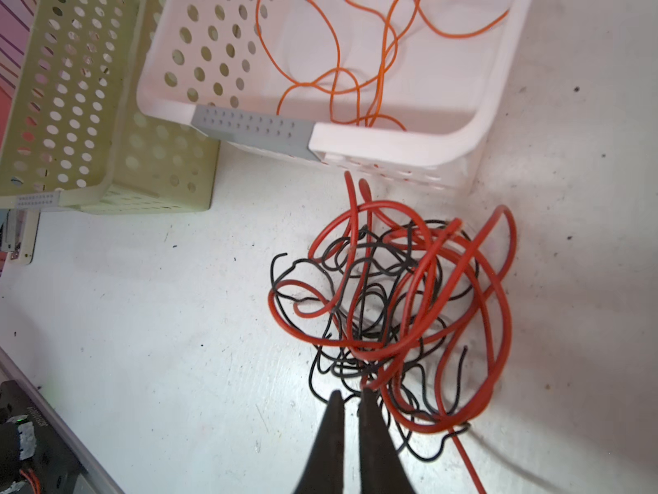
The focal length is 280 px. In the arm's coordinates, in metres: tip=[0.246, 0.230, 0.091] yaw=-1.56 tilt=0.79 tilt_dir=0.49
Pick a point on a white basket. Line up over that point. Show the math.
White basket: pixel (446, 78)
Where the gripper would land: (386, 373)
Offset right in the image ≈ 0.039 m
Offset up in the image ≈ 0.165 m
Image right, in the arm's axes = (cos(yaw), sin(yaw)) = (cos(-1.56), sin(-1.56)) = (0.011, -1.000)
Image up, in the arm's axes = (-sin(yaw), cos(yaw)) = (1.000, 0.011)
Move = offset right · image right + offset up · image up = 0.039 · (0.011, -1.000) + 0.165 · (1.000, 0.011) = (0.165, -0.037) m
Goal = tip + move = (0.246, 0.230) + (0.165, -0.037) = (0.411, 0.193) m
Distance to move = √(0.165² + (-0.037)²) = 0.169 m
Lined up to begin with (within 0.02 m)? 0.169 ≥ 0.02, so no
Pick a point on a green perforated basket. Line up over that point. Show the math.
Green perforated basket: pixel (89, 157)
Where the gripper would land: (386, 373)
Offset right in the image ≈ -0.352 m
Offset up in the image ≈ 0.194 m
Image right, in the arm's axes = (cos(yaw), sin(yaw)) = (cos(-1.56), sin(-1.56)) = (0.011, -1.000)
Image up, in the arm's axes = (-sin(yaw), cos(yaw)) = (1.000, 0.011)
Move = offset right · image right + offset up · image up = -0.352 · (0.011, -1.000) + 0.194 · (1.000, 0.011) = (0.190, 0.354) m
Goal = tip + move = (0.246, 0.230) + (0.190, 0.354) = (0.436, 0.584) m
Distance to move = √(0.190² + 0.354²) = 0.402 m
Lined up to begin with (within 0.02 m)? 0.402 ≥ 0.02, so no
